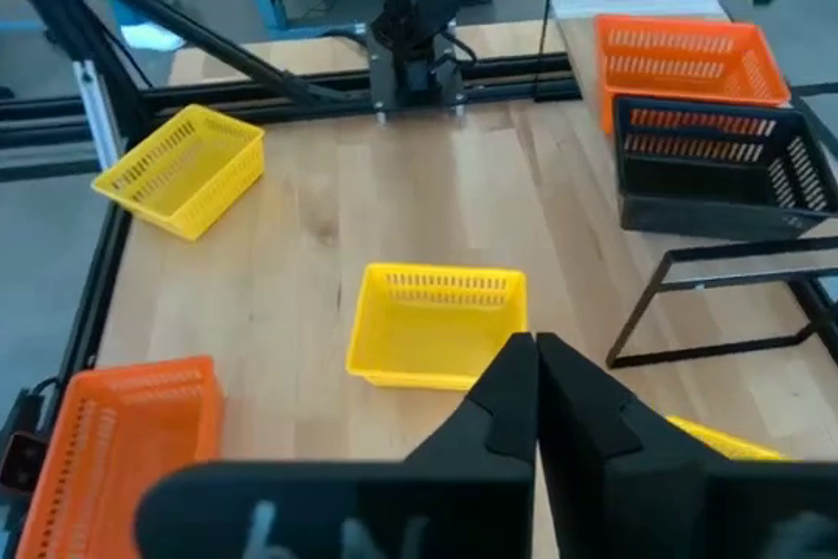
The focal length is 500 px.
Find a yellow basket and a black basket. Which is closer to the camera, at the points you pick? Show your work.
Yellow basket: at (179, 179), depth ~ 60.3 cm
Black basket: at (723, 168), depth ~ 43.0 cm
Compare the depths: 43.0 < 60.3
Answer: black basket
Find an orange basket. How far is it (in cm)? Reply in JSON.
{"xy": [141, 412], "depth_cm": 44.8}
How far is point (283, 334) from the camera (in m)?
0.501
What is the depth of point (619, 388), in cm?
7.8
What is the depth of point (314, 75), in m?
0.712
